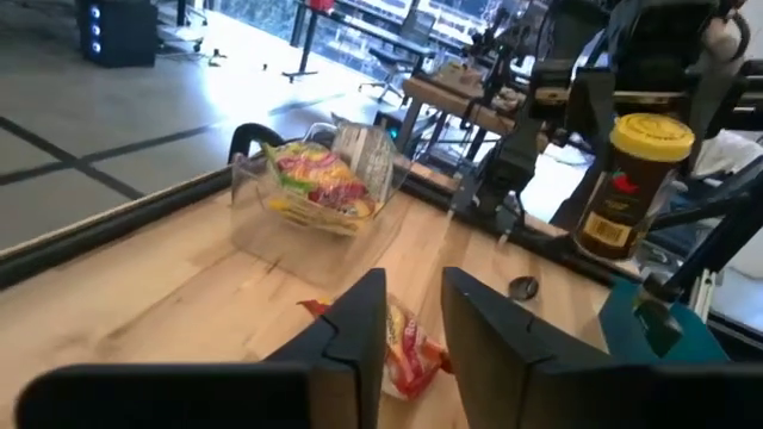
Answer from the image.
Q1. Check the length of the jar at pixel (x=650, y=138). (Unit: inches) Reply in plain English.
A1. I make the jar at pixel (x=650, y=138) about 5 inches.

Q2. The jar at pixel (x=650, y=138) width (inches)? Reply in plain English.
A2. Probably around 2 inches.

